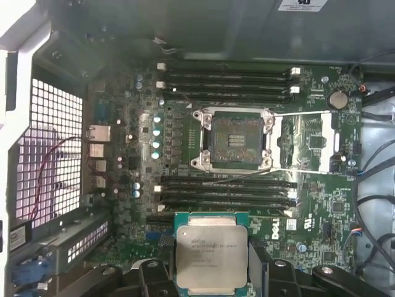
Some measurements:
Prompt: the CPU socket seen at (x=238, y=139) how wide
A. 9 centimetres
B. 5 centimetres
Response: A

